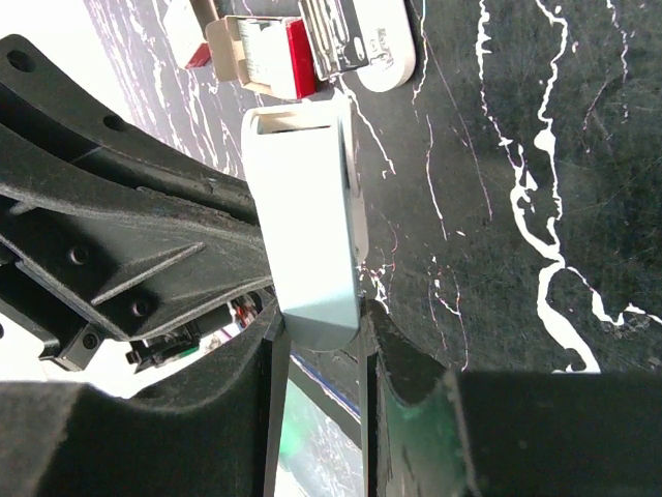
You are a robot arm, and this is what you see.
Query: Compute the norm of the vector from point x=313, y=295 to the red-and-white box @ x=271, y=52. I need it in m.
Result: ~0.157 m
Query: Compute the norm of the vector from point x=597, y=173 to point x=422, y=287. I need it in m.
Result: ~0.112 m
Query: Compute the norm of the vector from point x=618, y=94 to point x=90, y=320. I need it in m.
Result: ~0.187 m
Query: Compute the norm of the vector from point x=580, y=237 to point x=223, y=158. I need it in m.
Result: ~0.328 m
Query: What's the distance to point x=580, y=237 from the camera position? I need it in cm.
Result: ~14.0 cm
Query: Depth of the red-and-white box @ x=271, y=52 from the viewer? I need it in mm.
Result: ~233 mm
